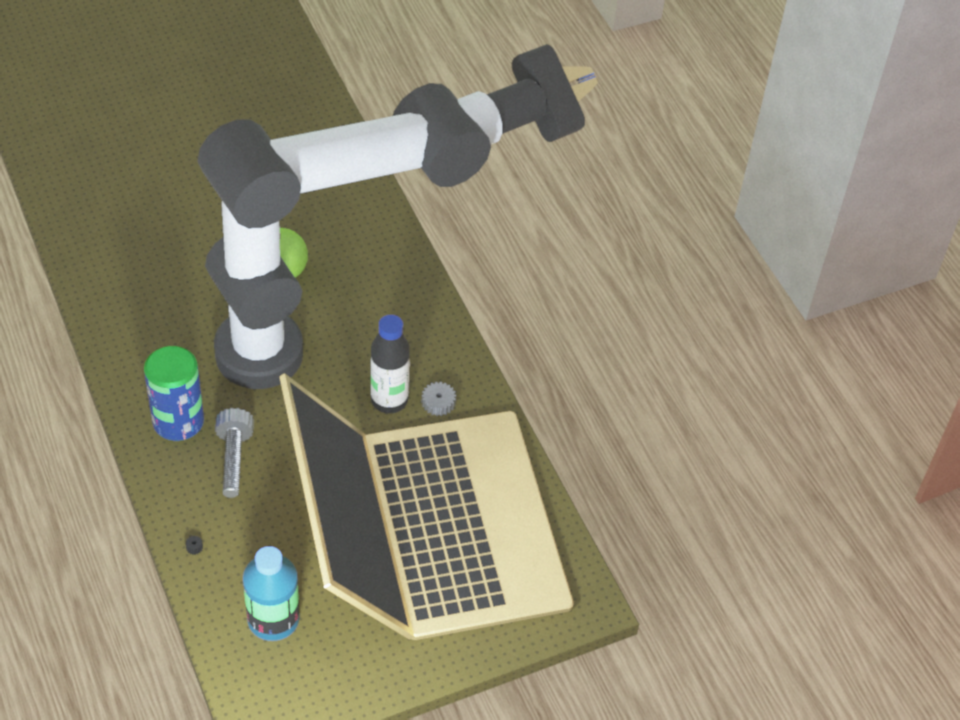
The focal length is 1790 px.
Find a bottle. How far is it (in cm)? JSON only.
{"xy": [390, 366], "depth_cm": 226.8}
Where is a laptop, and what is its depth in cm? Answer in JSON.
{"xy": [427, 520], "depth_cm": 223.5}
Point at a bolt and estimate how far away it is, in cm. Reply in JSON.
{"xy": [233, 434], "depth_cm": 227.6}
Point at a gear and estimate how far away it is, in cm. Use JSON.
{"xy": [438, 399], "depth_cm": 234.8}
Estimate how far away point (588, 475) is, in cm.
344.0
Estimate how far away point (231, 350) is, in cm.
235.5
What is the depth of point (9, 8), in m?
2.788
